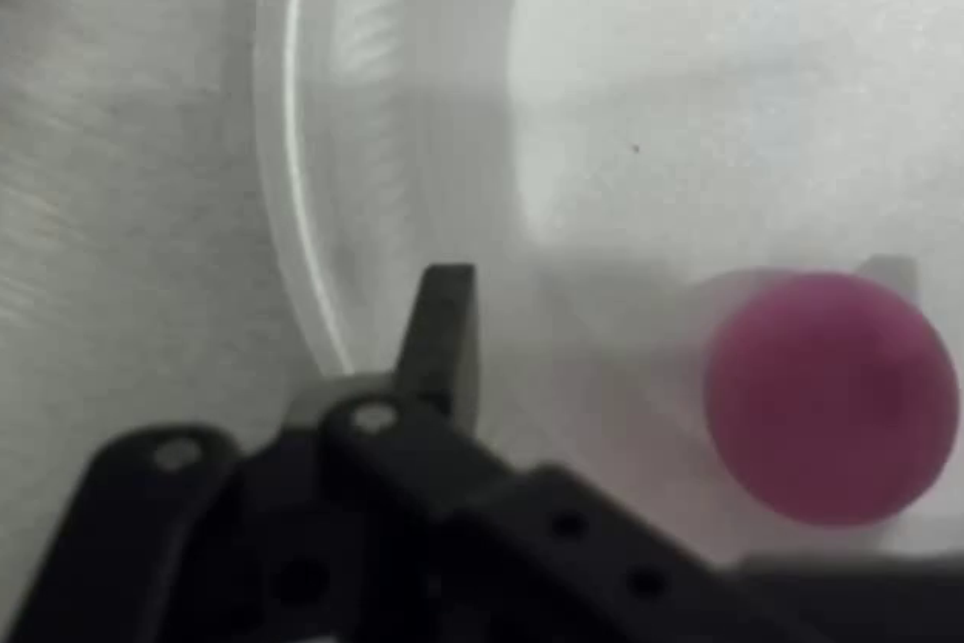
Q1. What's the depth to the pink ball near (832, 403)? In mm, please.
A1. It's about 190 millimetres away.

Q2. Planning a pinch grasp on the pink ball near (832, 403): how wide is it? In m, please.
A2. 0.044 metres wide.

